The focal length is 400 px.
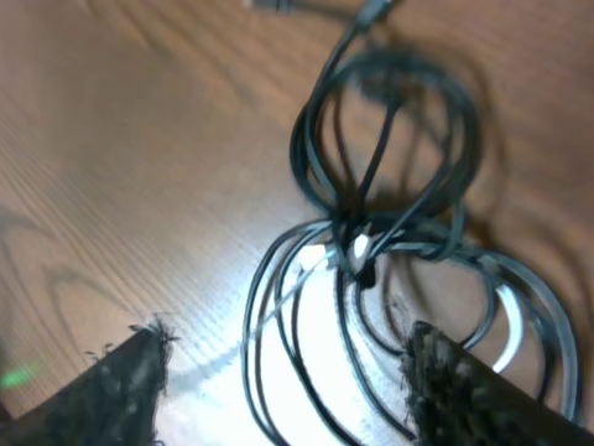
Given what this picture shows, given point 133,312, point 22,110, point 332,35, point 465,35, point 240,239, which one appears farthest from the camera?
point 22,110

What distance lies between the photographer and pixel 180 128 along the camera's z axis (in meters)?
0.285

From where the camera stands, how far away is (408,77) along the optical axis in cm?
22.6

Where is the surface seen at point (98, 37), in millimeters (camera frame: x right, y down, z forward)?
(-161, -150, 312)

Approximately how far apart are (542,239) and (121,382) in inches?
8.06

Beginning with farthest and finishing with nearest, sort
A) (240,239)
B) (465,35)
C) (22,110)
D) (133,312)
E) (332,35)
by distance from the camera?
(22,110), (133,312), (240,239), (332,35), (465,35)

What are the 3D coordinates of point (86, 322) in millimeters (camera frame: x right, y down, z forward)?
(-179, 84, 328)

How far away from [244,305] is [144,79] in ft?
0.604

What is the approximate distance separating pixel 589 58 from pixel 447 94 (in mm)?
63

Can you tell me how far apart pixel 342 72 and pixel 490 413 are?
213 millimetres

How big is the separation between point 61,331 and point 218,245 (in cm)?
18.4

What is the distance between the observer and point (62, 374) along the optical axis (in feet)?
1.119

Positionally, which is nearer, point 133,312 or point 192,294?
point 192,294

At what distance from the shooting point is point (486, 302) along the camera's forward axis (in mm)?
216

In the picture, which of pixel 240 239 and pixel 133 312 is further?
pixel 133 312

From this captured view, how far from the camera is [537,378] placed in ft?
0.685

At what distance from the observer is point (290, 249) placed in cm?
25.7

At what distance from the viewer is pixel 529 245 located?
0.683 ft

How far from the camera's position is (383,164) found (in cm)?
23.3

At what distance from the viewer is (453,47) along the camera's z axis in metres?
0.218

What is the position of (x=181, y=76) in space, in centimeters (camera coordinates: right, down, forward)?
(-8.4, -10.6, 28.3)

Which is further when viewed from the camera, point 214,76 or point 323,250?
point 214,76

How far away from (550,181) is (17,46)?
0.432m
